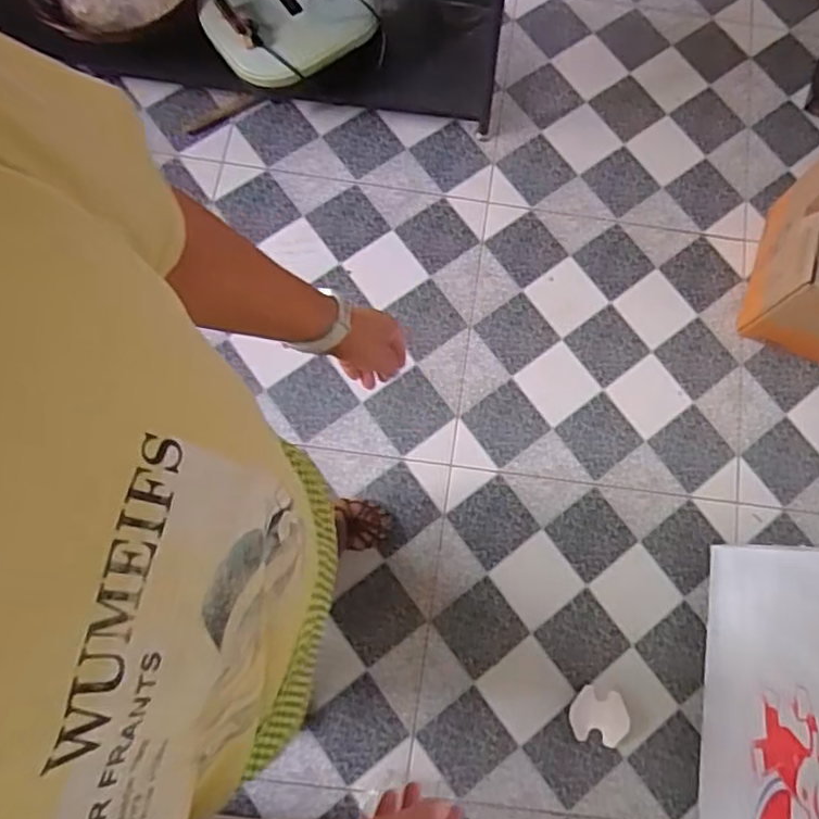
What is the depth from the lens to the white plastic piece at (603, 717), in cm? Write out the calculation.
Edge pixels: (610, 689), (611, 750)
Actual span parallel to the image plane ≈ 11.5 cm
Span in pixels = √((611 - 610)² + (750 - 689)²) = 61 px
Focal length ≈ 690 px
Distance = focal length · actual span / span in pixels = 690 · 11.5 / 61 = 130.1 cm
